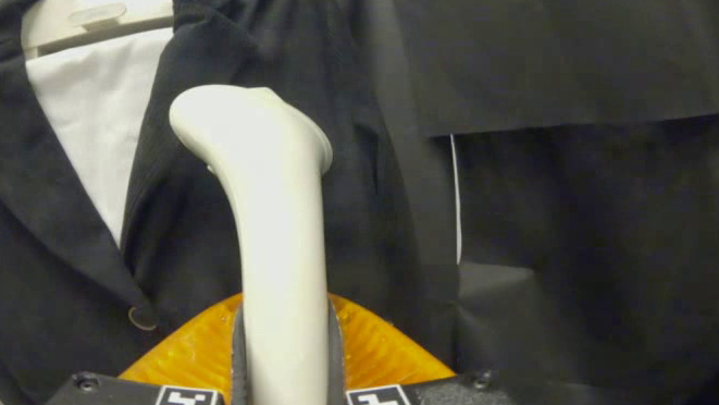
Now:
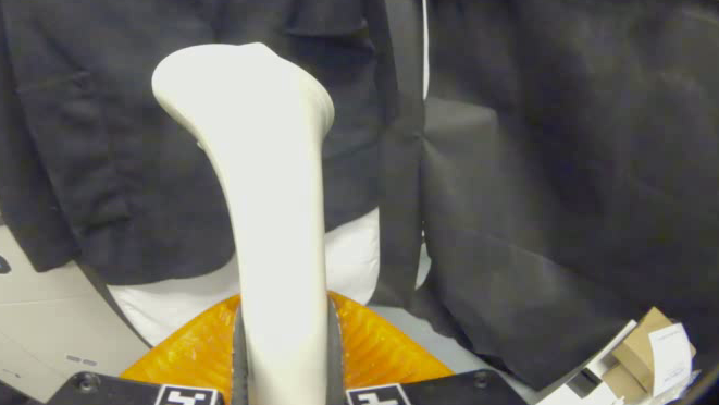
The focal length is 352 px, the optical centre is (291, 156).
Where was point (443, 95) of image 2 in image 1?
[477, 259]
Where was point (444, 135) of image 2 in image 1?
[479, 299]
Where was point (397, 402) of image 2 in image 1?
on the gripper
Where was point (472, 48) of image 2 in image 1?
[510, 211]
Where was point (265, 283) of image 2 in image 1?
moved
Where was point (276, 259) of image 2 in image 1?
moved
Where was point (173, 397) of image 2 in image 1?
on the gripper
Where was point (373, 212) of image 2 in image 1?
out of view
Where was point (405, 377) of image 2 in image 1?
on the gripper
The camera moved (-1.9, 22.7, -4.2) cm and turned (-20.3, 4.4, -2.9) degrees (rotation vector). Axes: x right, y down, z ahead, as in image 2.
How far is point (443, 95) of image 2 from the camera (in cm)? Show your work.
Same point in image 1: (477, 259)
Lens distortion: too large to triangulate
Estimated depth ≈ 92.7 cm
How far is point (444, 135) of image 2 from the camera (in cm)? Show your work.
Same point in image 1: (479, 299)
Lens distortion: too large to triangulate
Estimated depth ≈ 94.8 cm
